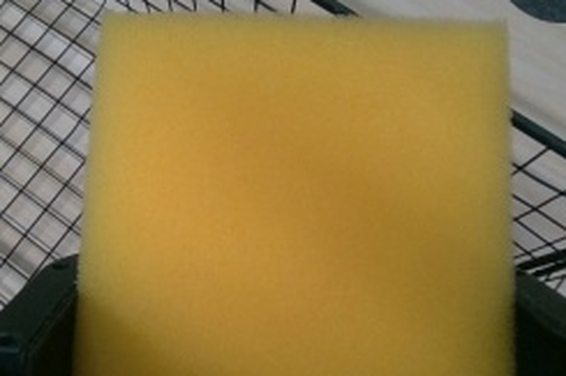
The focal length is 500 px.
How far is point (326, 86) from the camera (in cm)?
7.0
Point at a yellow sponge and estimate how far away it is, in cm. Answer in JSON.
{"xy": [294, 321], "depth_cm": 6.9}
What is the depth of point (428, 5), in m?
0.215
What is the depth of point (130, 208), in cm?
7.1
